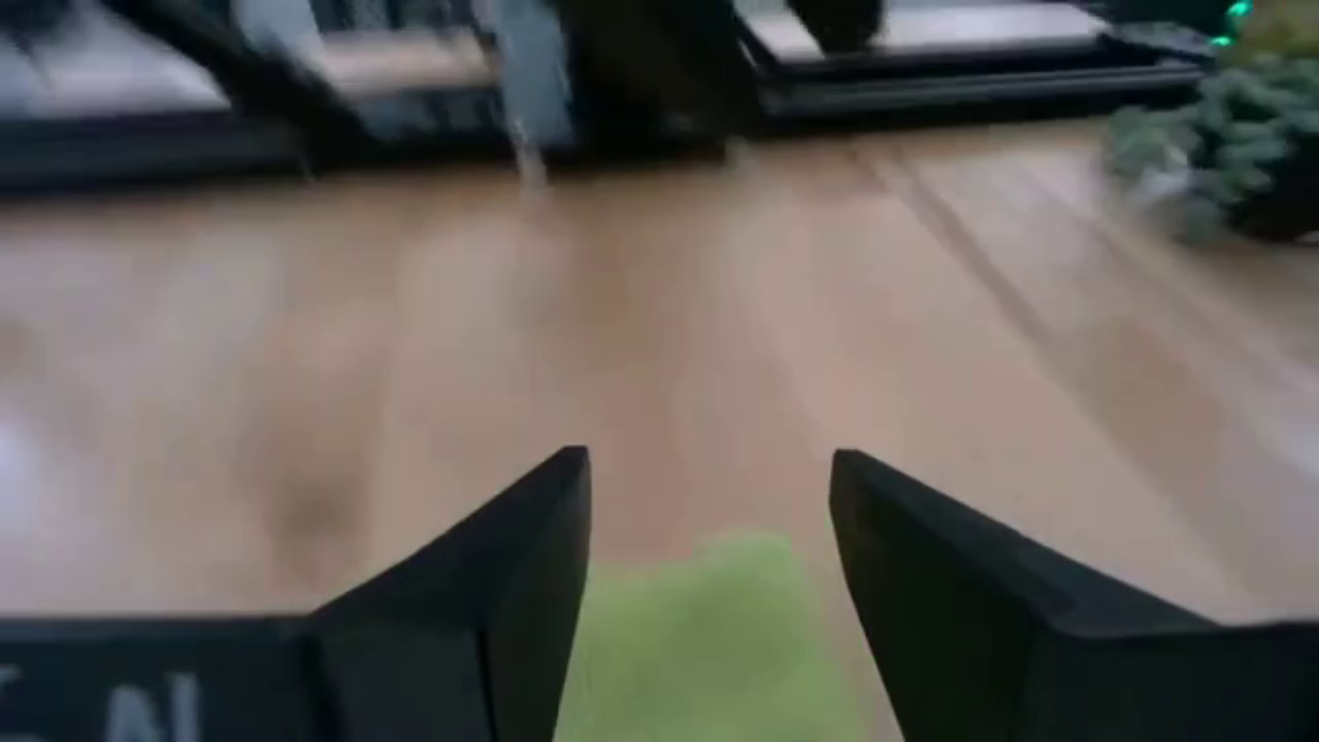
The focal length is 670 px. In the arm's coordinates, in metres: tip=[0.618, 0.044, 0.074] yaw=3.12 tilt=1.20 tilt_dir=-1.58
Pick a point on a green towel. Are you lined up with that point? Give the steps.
Green towel: pixel (703, 660)
Going straight down, the gripper lands at: (710, 689)
Error right in the image ~ -0.001 m
Error up in the image ~ 0.007 m
Image right, in the arm's axes = (cos(yaw), sin(yaw)) = (cos(3.12), sin(3.12)) = (-1.000, 0.022)
Image up, in the arm's axes = (-sin(yaw), cos(yaw)) = (-0.022, -1.000)
Move = error right * image right + error up * image up = -0.001 * (-1.000, 0.022) + 0.007 * (-0.022, -1.000) = (0.001, -0.007) m
Target = tip + move = (0.618, 0.044) + (0.001, -0.007) = (0.619, 0.037) m
Length of the move = sqrt(0.001**2 + (-0.007)**2) = 0.007 m
Lined up (within 0.02 m)? 0.007 < 0.02, so yes
